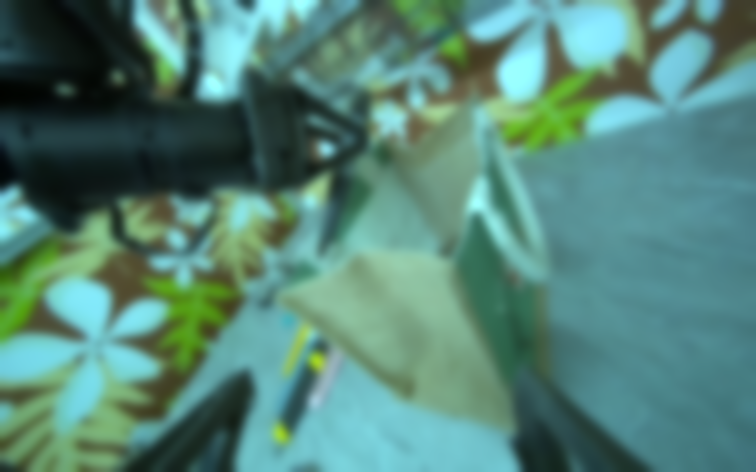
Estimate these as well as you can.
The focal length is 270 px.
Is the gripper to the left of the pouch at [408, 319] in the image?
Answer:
yes
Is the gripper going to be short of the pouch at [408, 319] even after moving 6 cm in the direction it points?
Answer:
yes
